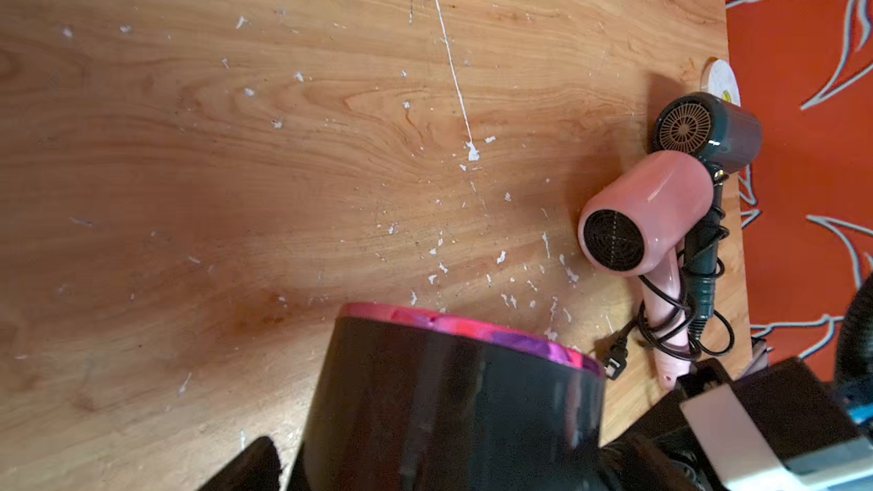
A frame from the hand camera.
From the fingertips, the distance to the pink hair dryer at column 646, row 207 comes to 26 cm.
